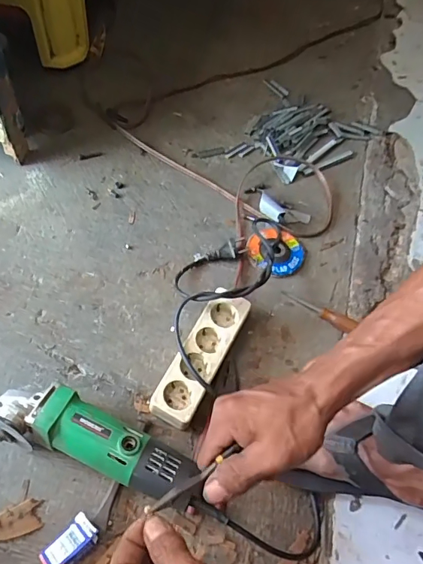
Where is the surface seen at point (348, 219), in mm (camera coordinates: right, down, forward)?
(223, -103, 813)

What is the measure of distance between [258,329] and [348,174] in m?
0.372

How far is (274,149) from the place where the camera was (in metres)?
0.852

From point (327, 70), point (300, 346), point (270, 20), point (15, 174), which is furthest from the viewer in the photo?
point (270, 20)

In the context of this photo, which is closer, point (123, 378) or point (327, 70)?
point (123, 378)

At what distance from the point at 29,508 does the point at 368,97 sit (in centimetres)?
95.9

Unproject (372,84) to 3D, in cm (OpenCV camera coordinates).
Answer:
(31.9, -40.4, 100.8)

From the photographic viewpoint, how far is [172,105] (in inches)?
34.92

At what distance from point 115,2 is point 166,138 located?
38.3cm

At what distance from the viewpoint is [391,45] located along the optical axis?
3.597ft

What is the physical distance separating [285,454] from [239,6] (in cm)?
125.7

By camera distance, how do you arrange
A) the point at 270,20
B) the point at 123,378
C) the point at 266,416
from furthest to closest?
1. the point at 270,20
2. the point at 123,378
3. the point at 266,416

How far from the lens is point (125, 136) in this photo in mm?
821

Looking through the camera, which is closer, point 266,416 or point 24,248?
point 266,416

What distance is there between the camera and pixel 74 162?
783mm

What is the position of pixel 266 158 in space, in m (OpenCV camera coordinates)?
(0.090, -0.220, 0.841)

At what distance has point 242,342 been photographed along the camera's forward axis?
2.131 ft

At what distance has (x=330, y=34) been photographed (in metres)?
1.085

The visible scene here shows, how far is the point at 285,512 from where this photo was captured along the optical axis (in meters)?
0.549

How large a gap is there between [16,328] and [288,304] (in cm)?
40.6

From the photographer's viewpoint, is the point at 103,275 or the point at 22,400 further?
the point at 103,275

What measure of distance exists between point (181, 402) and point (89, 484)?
15.0 cm

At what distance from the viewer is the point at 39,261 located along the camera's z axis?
0.667 meters
